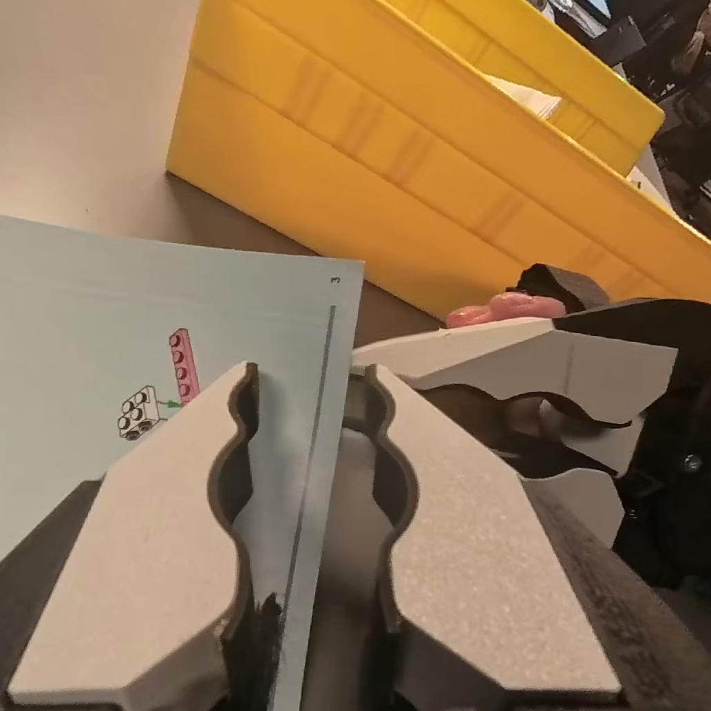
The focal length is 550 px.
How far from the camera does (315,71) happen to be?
21.7cm

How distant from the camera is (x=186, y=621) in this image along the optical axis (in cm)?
6.5

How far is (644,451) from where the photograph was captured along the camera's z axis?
0.600 feet

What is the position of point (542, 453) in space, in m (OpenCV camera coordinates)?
(0.059, 0.034, 0.180)

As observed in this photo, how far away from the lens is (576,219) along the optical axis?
0.251m

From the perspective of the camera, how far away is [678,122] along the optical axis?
14.295ft

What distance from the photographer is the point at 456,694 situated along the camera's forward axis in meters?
0.064

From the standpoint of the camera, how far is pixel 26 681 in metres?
0.057

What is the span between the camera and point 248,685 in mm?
132

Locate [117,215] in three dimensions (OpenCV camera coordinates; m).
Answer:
(-0.094, -0.052, 0.220)

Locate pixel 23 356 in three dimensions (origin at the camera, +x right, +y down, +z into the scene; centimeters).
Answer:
(-9.9, 0.2, 16.0)

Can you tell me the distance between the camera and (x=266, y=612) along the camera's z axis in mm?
146
